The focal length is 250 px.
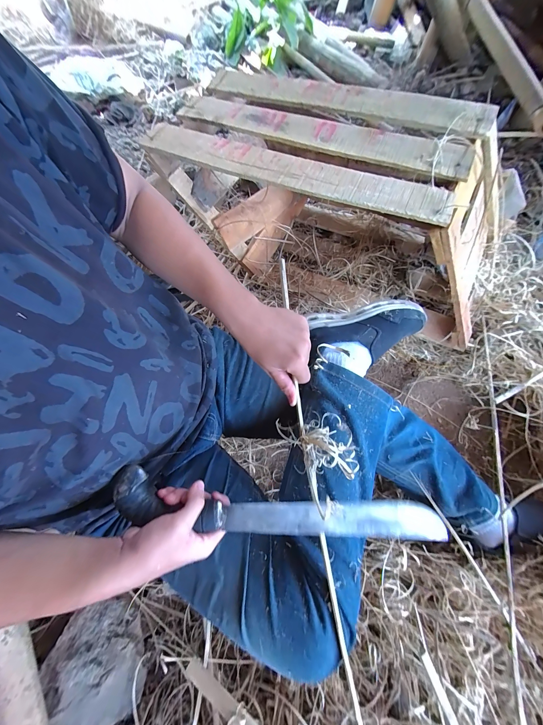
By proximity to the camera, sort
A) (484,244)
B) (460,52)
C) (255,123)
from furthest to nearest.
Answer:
(460,52) > (484,244) > (255,123)

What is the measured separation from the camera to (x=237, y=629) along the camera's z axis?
0.303 meters

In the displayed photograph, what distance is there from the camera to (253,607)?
0.980 feet

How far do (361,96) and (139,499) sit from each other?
802mm

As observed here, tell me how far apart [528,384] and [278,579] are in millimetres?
641

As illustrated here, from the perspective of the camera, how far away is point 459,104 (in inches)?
18.14

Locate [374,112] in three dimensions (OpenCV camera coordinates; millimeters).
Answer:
(208, -500, 486)

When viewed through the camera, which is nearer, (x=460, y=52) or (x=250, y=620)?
(x=250, y=620)

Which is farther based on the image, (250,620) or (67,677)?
(67,677)

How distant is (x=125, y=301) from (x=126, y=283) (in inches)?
0.78

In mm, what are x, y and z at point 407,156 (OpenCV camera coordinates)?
(247, -373, 440)

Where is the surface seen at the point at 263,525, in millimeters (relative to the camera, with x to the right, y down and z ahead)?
(-8, 190, 298)

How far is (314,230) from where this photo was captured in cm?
75.8

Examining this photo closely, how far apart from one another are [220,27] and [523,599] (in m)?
2.322

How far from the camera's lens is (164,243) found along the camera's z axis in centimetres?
30.3

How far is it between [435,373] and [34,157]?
2.657ft

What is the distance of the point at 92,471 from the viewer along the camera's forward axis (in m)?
0.272

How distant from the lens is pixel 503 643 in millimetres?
409

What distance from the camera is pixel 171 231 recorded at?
0.298 metres

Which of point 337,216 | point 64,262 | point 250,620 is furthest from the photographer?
point 337,216

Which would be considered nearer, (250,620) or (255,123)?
(250,620)

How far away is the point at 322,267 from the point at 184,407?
0.567 meters

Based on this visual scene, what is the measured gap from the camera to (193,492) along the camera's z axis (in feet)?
0.962
